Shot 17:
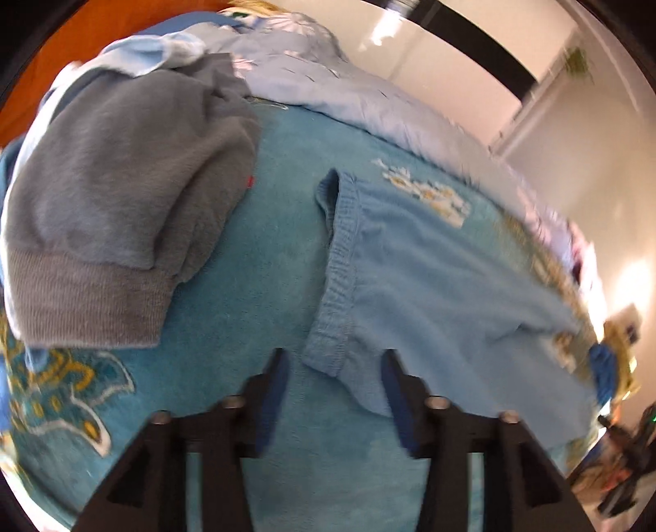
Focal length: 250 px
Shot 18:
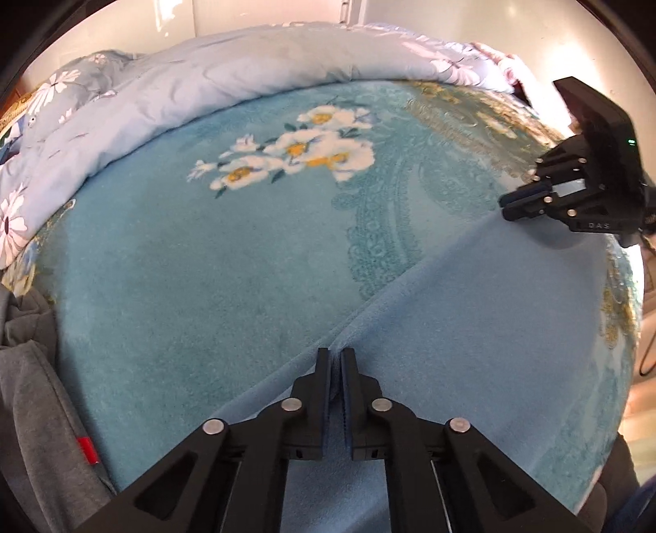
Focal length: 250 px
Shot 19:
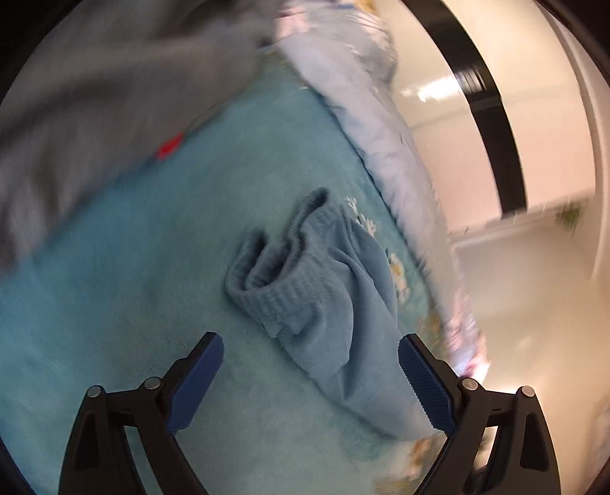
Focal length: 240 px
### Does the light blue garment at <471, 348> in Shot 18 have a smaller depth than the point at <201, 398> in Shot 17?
no

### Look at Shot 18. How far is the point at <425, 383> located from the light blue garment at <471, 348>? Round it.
4 cm

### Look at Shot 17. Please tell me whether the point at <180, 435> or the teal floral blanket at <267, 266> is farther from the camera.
the teal floral blanket at <267, 266>

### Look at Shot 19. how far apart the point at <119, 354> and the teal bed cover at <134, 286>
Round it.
4 cm

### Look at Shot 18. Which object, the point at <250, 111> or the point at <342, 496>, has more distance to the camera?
the point at <250, 111>

